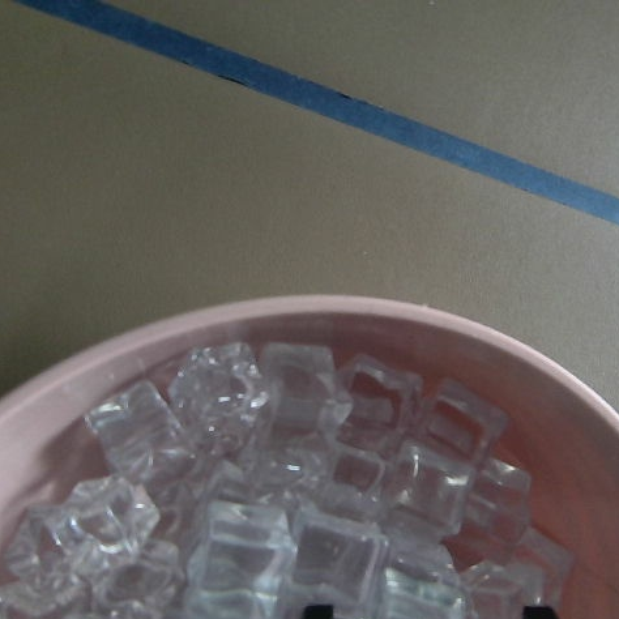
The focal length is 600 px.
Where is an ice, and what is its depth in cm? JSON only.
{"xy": [384, 392], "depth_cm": 17.9}
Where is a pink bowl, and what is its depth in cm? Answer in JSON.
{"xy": [605, 499], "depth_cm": 16.6}
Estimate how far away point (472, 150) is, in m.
0.23
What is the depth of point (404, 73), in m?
0.23
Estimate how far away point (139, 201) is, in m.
0.21
